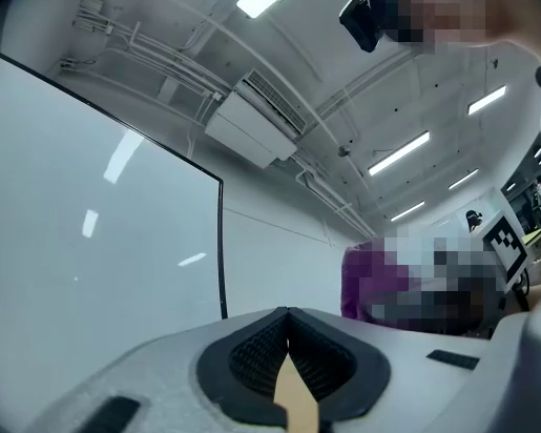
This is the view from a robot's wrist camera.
Operator: Is point column 361, row 282 more in the foreground than point column 256, row 301? Format: JSON
Robot: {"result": true}
Operator: Is point column 363, row 131 more in the foreground than point column 396, row 210? Format: JSON
Robot: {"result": true}
Operator: Is point column 225, row 116 more in the foreground than point column 213, row 172? Format: JSON
Robot: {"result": true}
Operator: Has point column 394, row 102 got more than 13 ft of space between it and the camera? Format: JSON
Robot: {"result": false}
Operator: Give an estimate of the distance between point column 363, row 131 and point column 361, row 282. [feet] Format: JSON
Robot: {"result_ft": 11}
Operator: How far are point column 394, row 102 and point column 396, row 210 from each other? [feet] Format: JSON
Robot: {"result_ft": 12}
Operator: Tell me how far it is between point column 225, row 116 and point column 213, row 172. [feet] Format: JSON
Robot: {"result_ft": 2}
